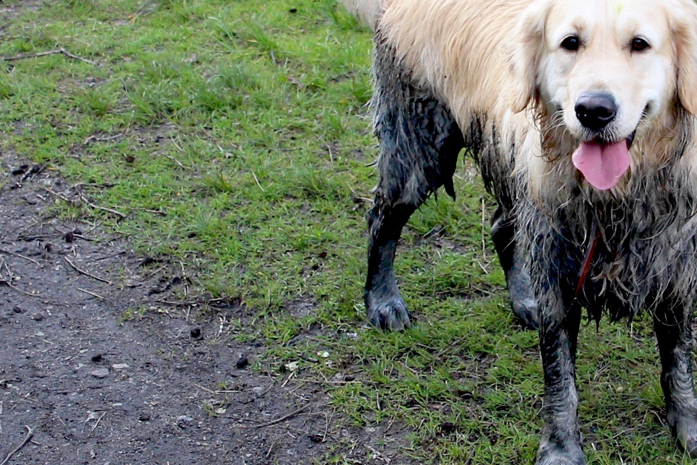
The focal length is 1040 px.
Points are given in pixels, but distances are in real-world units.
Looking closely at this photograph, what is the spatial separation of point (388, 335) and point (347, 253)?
0.62 m

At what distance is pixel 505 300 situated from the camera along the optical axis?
14.6 feet

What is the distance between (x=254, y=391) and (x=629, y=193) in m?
1.71

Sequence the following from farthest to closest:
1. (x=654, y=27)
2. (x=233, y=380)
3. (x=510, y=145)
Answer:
(x=233, y=380)
(x=510, y=145)
(x=654, y=27)

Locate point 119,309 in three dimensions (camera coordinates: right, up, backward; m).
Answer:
(-0.96, -0.32, -4.49)

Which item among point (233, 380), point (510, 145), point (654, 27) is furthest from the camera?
point (233, 380)

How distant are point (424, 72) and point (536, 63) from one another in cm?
94

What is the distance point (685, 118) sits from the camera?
2.97 meters

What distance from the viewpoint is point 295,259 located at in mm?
4801

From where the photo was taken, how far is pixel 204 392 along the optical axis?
406cm

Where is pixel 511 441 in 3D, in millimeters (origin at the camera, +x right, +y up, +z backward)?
(582, -746, -3715)

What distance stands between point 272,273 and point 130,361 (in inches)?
31.4

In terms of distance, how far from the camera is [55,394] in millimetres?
4026

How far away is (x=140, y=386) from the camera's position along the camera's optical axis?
408 centimetres

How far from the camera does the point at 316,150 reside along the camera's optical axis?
216 inches

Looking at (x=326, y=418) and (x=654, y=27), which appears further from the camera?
(x=326, y=418)

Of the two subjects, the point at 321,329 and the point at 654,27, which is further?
the point at 321,329

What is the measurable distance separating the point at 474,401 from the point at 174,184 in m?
2.10

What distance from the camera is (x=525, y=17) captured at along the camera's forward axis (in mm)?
3098

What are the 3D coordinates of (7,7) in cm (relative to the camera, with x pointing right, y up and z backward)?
(-226, 150, -700)

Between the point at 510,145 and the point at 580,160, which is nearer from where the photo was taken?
the point at 580,160

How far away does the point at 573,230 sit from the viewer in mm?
3276

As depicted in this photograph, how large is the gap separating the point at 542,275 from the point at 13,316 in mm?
2271
